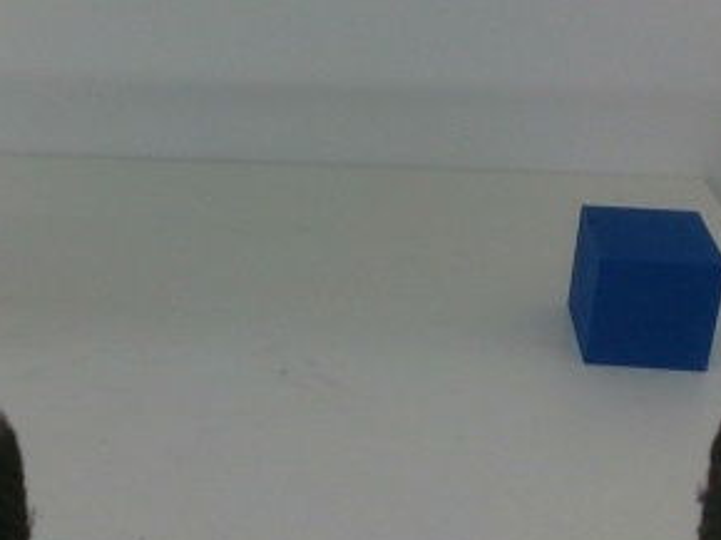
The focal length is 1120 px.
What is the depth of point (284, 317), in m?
0.51
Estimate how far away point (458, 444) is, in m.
0.43
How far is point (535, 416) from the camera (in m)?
0.45
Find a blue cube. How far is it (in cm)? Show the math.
Location: (650, 262)
Opposite edges: (642, 367), (652, 210)
Apparent size = sqrt((652 - 642)^2 + (367 - 210)^2) = 157 px
Actual size ≈ 7.1 cm
Depth = focal length * actual size / apparent size = 1120 * 7.1 / 157 = 50.6 cm
